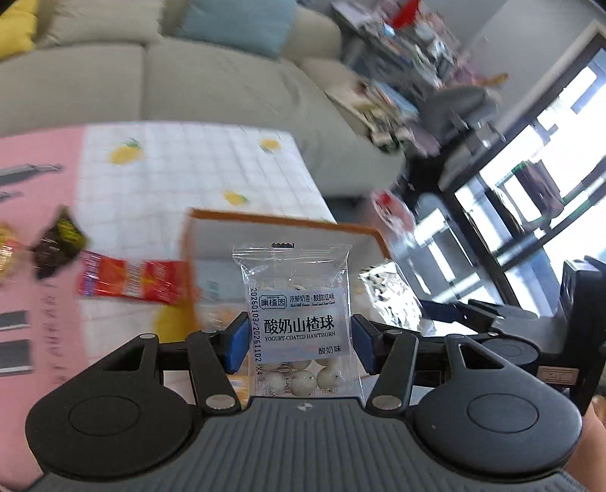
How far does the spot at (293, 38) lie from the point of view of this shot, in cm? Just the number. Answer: 101.5
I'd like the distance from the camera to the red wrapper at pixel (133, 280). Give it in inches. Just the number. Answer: 11.9
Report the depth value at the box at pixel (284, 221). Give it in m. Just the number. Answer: 0.344
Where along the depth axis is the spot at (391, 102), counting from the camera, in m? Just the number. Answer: 0.938
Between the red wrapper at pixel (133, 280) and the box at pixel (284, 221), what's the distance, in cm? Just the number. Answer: 20.5
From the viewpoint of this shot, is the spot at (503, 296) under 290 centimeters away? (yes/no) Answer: yes
